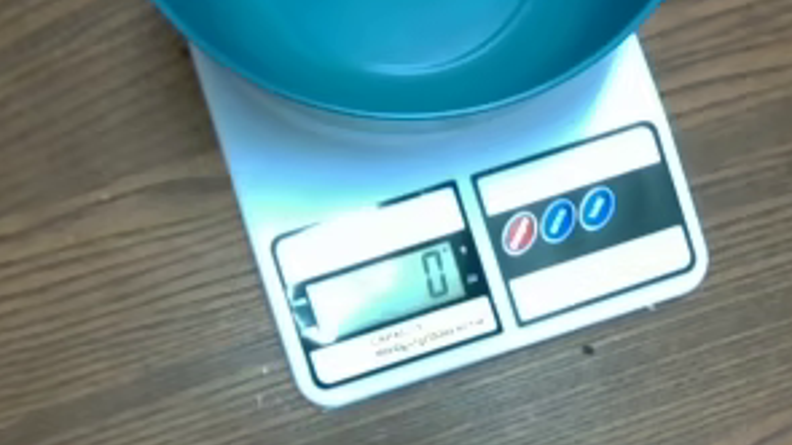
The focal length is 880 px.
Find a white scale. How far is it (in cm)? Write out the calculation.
Pixel: (471, 234)
Edge pixels: (250, 236), (663, 109)
Size in the image = √((663 - 250)² + (236 - 109)²) = 432 px
Physical size ≈ 15.1 cm
Distance from the camera = focal length · physical size / size in the image = 880 · 15.1 / 432 = 30.8 cm
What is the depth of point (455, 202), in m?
0.303
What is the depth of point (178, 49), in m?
0.329
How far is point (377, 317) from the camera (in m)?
0.302
